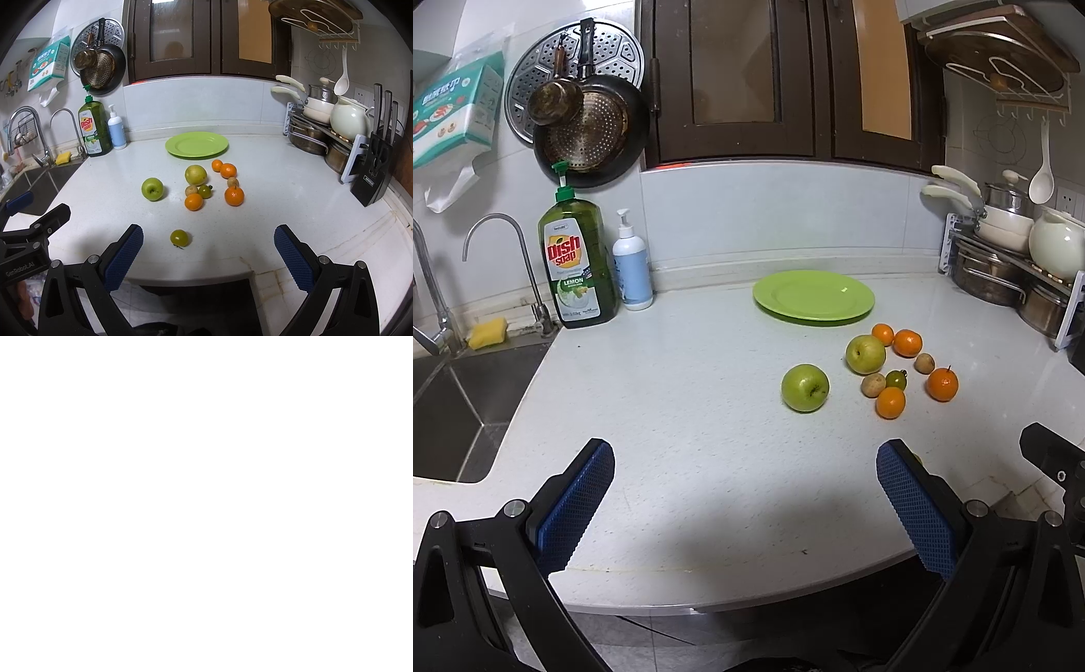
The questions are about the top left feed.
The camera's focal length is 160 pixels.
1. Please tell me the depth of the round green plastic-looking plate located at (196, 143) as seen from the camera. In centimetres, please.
58.2 cm
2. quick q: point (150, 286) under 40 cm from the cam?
yes
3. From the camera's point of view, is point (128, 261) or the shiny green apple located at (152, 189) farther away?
the shiny green apple located at (152, 189)
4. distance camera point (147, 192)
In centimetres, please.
31.5 cm
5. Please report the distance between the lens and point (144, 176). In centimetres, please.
41.9 cm
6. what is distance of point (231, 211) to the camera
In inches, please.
12.5 in
